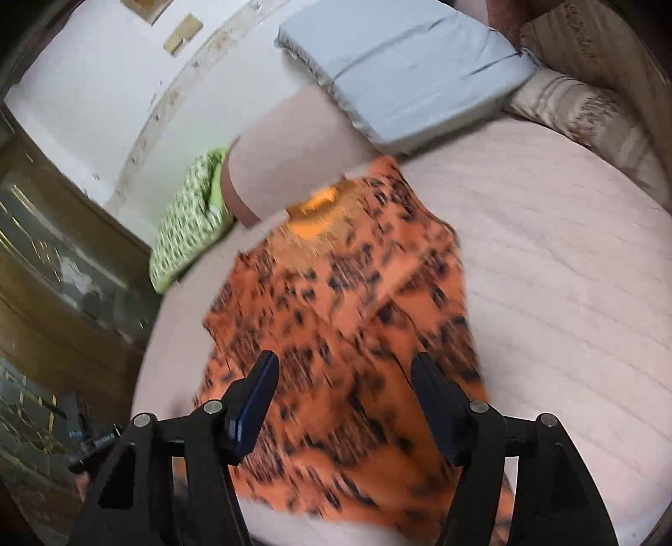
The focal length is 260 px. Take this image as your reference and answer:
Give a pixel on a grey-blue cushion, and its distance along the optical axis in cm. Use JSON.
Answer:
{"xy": [403, 69], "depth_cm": 34.4}

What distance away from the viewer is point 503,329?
189mm

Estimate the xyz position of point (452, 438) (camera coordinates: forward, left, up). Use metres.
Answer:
(0.063, -0.036, -0.051)

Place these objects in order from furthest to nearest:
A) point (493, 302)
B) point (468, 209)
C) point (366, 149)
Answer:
point (366, 149), point (468, 209), point (493, 302)

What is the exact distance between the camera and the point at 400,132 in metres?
0.382

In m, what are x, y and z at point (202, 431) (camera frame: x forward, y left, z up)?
(0.060, 0.041, -0.047)

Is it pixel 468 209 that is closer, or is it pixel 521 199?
pixel 521 199

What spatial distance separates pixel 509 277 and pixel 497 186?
13.7 cm

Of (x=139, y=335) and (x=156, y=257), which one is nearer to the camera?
(x=156, y=257)

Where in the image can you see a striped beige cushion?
(590,108)

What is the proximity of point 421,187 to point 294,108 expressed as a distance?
418 millimetres

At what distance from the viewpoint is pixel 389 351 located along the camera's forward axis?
0.707ft

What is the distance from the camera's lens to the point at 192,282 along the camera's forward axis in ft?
2.567

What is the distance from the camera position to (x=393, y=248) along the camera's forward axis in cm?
27.6

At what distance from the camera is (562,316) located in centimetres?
15.6

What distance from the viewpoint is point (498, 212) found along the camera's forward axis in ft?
0.839

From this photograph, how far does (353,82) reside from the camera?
37.9 centimetres

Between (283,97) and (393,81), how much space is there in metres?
0.535

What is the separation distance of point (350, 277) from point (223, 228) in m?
0.628

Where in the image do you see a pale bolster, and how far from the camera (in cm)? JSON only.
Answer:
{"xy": [290, 166], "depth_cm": 62.1}
